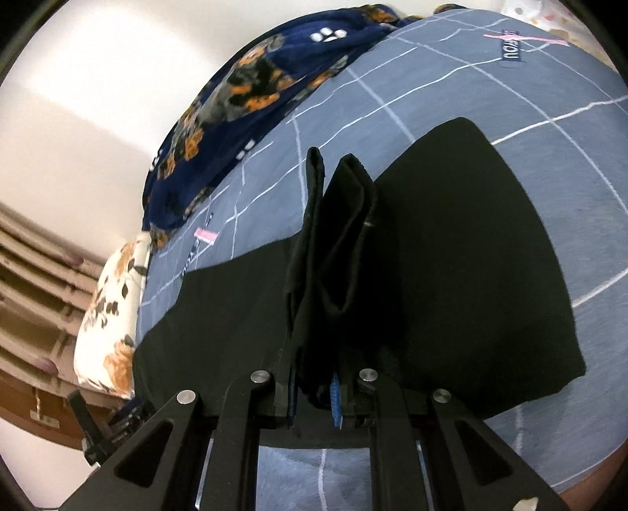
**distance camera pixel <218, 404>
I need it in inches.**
2.6 in

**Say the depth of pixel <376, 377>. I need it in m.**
0.077 m

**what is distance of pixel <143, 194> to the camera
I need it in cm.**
63.6 cm

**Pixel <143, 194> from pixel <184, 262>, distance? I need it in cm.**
43.1 cm

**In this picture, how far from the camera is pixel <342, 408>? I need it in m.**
0.065 m

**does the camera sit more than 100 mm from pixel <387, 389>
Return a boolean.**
false

